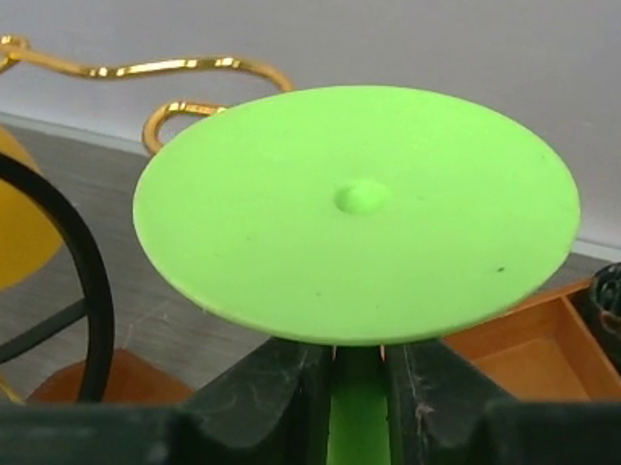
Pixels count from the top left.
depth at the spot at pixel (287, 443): 0.07 m.
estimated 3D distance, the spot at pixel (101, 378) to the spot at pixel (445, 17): 0.30 m.
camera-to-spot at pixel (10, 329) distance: 0.47 m.
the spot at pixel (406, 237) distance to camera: 0.10 m.
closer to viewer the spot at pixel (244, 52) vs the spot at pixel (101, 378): The spot at pixel (101, 378).
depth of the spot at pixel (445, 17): 0.40 m.
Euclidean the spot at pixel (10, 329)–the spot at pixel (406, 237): 0.44 m.
